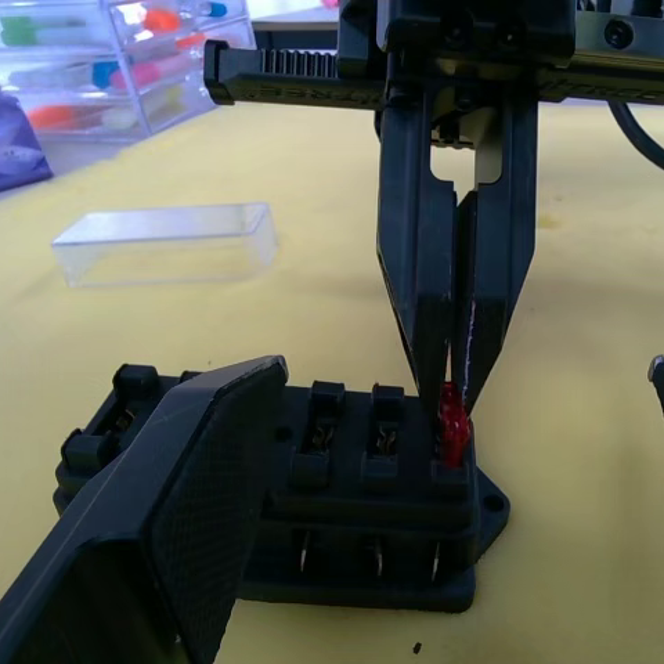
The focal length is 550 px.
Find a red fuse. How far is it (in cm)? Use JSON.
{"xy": [453, 415], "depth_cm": 11.9}
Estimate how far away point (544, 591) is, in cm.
12.1
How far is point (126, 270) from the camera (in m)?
0.262
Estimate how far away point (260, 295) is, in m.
0.237
